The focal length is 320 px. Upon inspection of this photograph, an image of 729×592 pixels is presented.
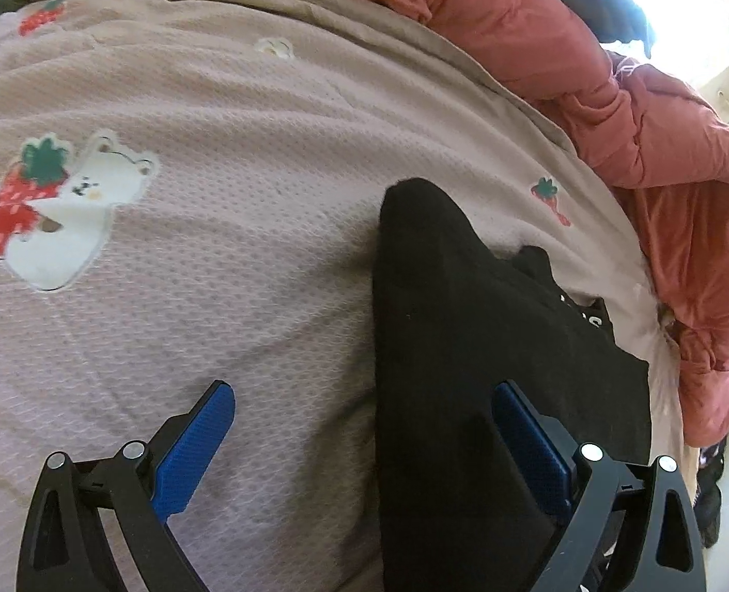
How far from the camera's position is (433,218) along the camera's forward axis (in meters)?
0.138

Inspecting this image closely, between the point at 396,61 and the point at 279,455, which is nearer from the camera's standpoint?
the point at 279,455

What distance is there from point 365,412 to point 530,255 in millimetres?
175

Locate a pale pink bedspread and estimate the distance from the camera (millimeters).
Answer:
(206, 289), 115 millimeters

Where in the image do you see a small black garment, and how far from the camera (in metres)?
(465, 356), 0.126 metres

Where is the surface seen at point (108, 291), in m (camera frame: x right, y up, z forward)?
(-0.099, 0.002, 0.094)

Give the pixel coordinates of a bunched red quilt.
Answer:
[672, 149]

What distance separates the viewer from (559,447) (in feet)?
0.222

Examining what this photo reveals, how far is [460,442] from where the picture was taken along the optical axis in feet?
0.339

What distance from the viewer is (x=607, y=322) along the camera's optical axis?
0.271 meters

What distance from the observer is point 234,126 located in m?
0.139

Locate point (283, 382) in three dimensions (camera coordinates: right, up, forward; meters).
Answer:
(-0.032, -0.033, 0.118)

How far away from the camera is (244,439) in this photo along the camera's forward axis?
102 millimetres

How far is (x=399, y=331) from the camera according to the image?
0.124 m

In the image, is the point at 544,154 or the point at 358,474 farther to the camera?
the point at 544,154

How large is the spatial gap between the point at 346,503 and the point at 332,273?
10.2cm

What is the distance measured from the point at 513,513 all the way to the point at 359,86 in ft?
0.931

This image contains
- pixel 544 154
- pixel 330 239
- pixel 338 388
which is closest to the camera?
pixel 338 388

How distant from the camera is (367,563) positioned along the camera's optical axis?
10.0 centimetres

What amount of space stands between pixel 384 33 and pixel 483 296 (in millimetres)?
289
